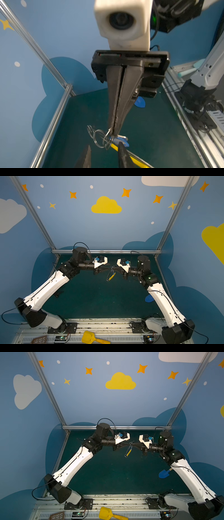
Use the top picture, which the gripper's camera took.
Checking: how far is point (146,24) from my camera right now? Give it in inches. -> 3.3 in.
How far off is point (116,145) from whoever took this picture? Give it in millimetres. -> 121 mm.
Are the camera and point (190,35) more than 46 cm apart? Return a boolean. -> True
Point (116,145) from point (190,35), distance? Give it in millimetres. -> 706 mm.
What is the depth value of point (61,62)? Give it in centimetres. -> 64.2 cm.
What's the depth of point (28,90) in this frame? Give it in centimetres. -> 47.7 cm.
